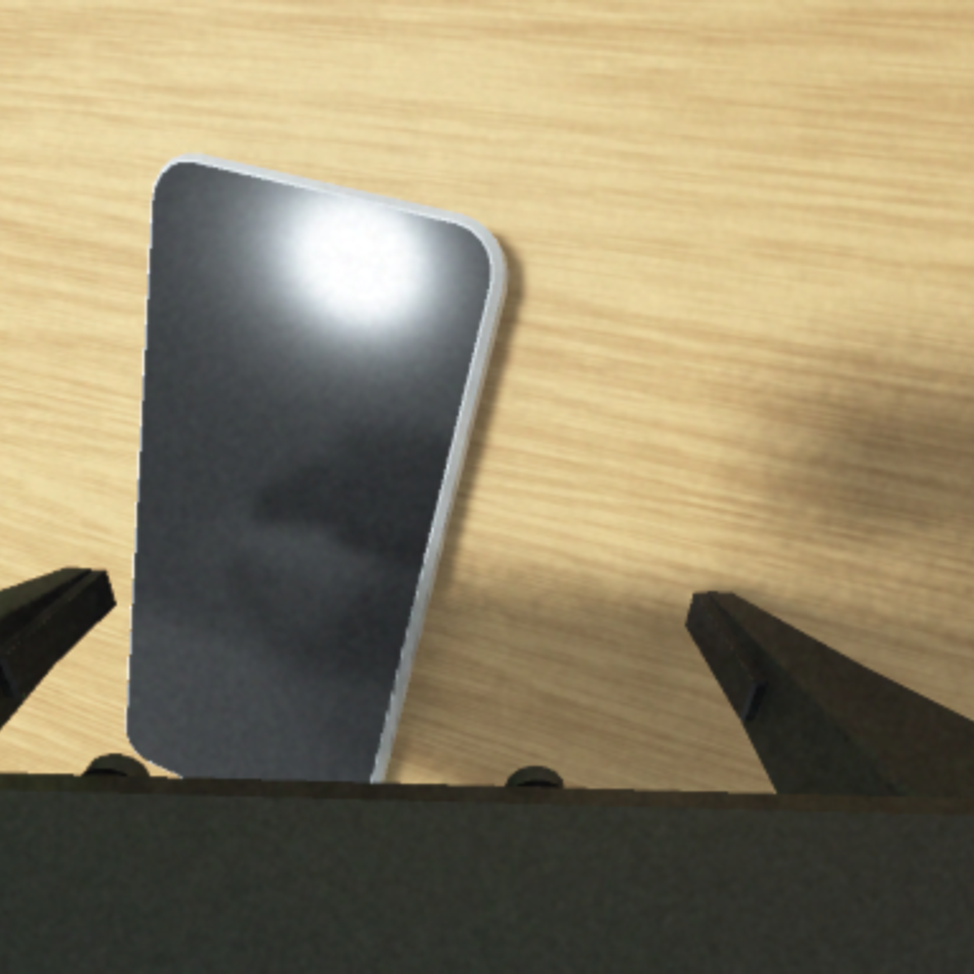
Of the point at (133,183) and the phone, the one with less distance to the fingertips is the phone.
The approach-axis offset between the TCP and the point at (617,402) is 1.6 centimeters.
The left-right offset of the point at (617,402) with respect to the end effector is 4.0 centimeters to the right.
